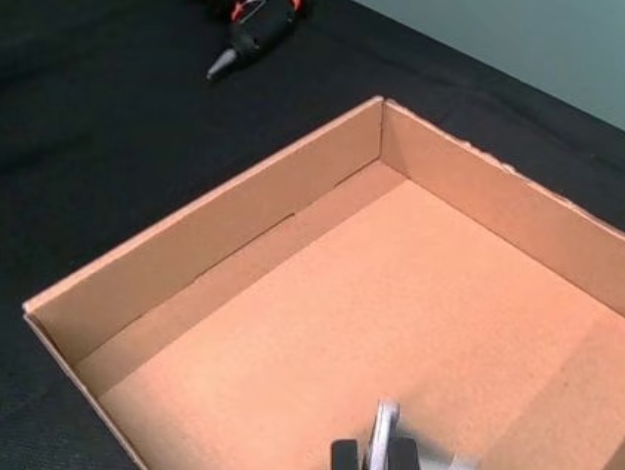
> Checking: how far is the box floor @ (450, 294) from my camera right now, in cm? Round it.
approximately 27 cm
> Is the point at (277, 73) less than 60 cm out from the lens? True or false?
true
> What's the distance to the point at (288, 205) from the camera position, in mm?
approximately 297 mm
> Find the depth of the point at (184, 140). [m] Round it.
approximately 0.35 m
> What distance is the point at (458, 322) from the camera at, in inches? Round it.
approximately 10 in
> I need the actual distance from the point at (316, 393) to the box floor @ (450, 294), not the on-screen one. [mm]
approximately 80 mm
